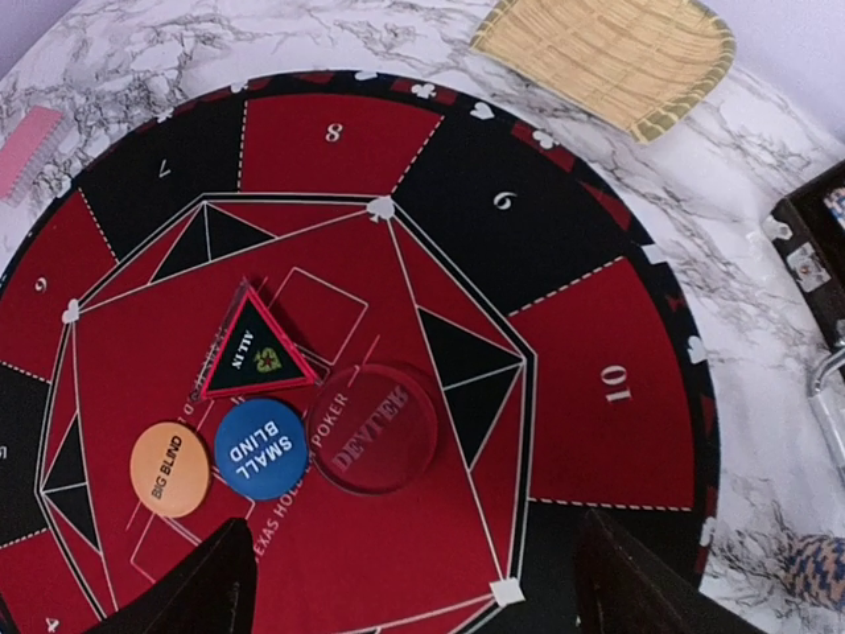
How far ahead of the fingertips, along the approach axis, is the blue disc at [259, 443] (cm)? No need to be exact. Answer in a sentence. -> For the fingertips to be even with the blue disc at [259, 443], the arm must advance 9 centimetres.
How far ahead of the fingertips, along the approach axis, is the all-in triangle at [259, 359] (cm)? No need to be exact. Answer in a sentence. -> For the fingertips to be even with the all-in triangle at [259, 359], the arm must advance 12 centimetres.
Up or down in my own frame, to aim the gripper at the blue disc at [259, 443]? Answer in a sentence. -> For pointing at the blue disc at [259, 443], the required vertical shift in the tool frame is down.
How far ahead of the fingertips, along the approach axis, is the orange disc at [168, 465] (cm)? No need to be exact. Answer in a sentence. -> For the fingertips to be even with the orange disc at [168, 465], the arm must advance 8 centimetres.
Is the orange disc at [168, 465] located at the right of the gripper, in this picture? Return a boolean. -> False
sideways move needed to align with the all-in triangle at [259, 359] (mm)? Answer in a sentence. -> The left/right gap between the gripper fingers and the all-in triangle at [259, 359] measures 75 millimetres to the left.
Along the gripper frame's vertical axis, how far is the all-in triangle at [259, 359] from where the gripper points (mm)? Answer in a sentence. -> The up/down move of the end effector in its own frame that lines it up with the all-in triangle at [259, 359] is 27 millimetres down.
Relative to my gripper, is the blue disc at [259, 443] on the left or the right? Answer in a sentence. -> To grasp the blue disc at [259, 443], the jaws have to slide left.
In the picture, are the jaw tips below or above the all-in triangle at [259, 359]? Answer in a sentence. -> The jaw tips appear below the all-in triangle at [259, 359] in the picture.
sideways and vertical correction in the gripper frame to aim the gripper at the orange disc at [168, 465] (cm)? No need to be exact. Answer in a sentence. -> In the gripper frame, pointing the fingers straight at the orange disc at [168, 465] calls for a shift of 12 centimetres to the left and 7 centimetres down.
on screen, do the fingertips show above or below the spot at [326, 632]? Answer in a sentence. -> In the picture, the fingertips are above the spot at [326, 632].
